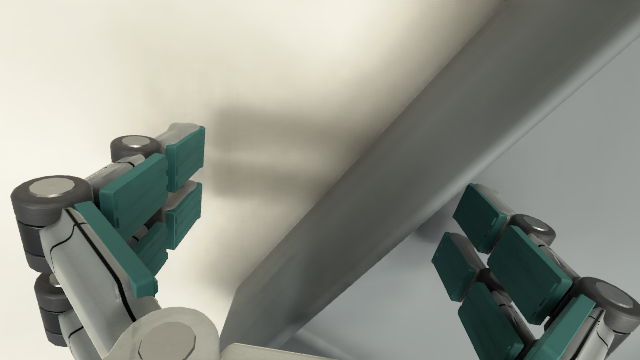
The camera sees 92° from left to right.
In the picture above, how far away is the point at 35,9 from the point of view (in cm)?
13.3

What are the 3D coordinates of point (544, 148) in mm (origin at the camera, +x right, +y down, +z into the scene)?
(108, -15, 149)

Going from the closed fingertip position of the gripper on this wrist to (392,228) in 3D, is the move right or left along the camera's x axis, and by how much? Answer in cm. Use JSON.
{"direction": "right", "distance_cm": 1.7}

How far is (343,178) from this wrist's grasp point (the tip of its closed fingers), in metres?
0.01

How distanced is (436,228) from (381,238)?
0.09 metres

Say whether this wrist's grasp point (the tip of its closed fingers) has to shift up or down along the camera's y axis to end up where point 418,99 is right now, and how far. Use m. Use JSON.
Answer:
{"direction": "up", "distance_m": 0.045}

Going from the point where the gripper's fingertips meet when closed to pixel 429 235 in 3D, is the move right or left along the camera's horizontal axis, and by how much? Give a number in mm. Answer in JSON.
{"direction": "right", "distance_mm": 57}

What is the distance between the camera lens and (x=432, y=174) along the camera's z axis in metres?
0.09

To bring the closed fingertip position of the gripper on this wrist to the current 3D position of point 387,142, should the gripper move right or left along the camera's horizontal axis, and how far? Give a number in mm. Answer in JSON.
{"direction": "right", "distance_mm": 25}

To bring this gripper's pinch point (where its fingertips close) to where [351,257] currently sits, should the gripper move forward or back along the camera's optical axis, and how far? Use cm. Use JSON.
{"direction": "back", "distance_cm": 4.8}

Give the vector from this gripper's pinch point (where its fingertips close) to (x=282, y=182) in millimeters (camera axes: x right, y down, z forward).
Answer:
(-25, -8, 18)

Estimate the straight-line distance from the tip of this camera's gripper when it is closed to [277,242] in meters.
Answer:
0.05

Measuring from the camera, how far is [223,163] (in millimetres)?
162

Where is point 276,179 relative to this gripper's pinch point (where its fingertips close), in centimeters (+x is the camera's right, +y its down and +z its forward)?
(-2.8, -1.0, 1.7)

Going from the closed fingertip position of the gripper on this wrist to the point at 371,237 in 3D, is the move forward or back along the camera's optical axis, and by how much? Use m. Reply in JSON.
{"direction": "back", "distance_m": 0.051}

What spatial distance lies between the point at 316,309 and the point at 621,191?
169mm

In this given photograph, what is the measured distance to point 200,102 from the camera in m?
0.15

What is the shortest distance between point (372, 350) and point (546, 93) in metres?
0.20

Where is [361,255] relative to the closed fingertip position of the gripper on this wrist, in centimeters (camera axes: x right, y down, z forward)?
(0.8, 1.4, -5.3)

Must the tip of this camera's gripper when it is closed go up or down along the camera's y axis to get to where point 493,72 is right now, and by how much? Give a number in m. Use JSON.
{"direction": "up", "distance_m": 0.043}
